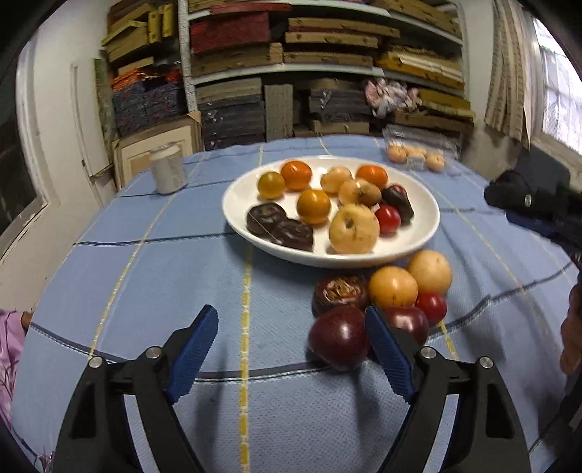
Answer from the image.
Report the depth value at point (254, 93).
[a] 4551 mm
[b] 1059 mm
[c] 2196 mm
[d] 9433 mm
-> [b]
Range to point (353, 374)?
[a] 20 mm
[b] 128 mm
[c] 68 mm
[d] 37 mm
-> [b]
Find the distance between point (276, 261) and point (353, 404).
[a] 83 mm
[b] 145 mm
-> [b]
